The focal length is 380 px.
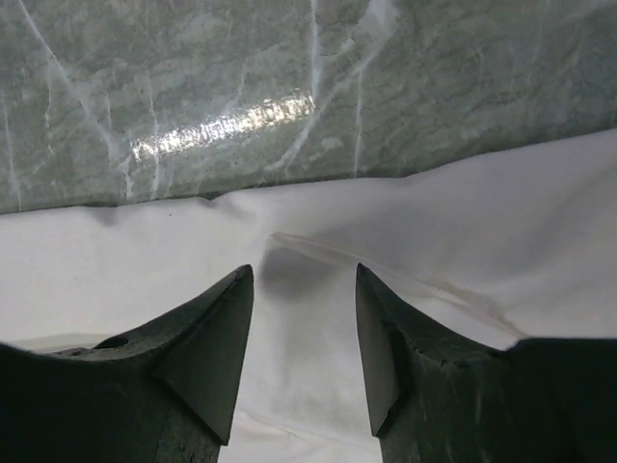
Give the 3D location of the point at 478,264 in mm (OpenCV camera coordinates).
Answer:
(72, 16, 166)

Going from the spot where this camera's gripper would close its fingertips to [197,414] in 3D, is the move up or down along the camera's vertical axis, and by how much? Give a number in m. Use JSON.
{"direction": "down", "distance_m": 0.022}

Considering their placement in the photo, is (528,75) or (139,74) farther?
(139,74)

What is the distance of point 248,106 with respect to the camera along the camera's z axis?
0.17m

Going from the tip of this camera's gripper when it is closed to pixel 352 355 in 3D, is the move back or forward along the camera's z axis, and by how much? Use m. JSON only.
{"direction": "forward", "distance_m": 0.029}

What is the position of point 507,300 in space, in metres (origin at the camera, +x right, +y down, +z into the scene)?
(0.089, 0.033, 0.174)

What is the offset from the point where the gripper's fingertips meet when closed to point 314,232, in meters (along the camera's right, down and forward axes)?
(0.005, -0.017, 0.020)

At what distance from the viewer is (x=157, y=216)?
18.2 cm

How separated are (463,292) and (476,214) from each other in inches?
1.56

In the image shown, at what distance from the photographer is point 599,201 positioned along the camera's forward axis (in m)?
0.15

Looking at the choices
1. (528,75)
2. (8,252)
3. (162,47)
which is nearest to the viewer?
(528,75)

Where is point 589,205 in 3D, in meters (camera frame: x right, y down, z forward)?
(0.112, -0.010, 0.153)

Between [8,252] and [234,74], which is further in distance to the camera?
[8,252]

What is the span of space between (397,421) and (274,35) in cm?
15.1

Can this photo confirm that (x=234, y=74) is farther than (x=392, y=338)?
Yes

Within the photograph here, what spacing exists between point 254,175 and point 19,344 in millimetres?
195

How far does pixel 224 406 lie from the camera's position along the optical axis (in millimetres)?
105

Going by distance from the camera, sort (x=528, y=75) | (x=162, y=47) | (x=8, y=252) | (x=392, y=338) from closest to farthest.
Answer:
(x=392, y=338) → (x=528, y=75) → (x=162, y=47) → (x=8, y=252)

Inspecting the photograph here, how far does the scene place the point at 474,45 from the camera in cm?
14.7

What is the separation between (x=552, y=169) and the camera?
0.15 m

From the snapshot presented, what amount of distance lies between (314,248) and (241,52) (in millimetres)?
91

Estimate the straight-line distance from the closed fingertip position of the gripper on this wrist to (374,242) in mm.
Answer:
38

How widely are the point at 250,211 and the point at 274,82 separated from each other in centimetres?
5.8

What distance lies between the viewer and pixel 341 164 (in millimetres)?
171

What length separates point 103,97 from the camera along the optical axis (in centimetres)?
18.1

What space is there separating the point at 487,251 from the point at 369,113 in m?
0.08

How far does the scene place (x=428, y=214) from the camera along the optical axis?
6.26 inches
